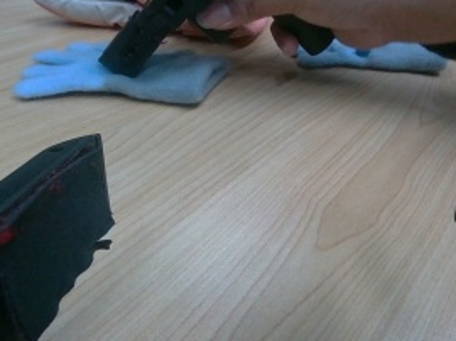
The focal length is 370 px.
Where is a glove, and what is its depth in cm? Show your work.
Location: (119, 76)
Endpoints: (25, 69), (224, 77)
Apparent size = sqrt((224 - 25)**2 + (77 - 69)**2) = 199 px
Actual size ~ 14.0 cm
Depth = focal length * actual size / apparent size = 370 * 14.0 / 199 = 26.0 cm
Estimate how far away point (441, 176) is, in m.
0.20
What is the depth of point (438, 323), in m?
0.13
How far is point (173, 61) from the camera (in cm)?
26.6
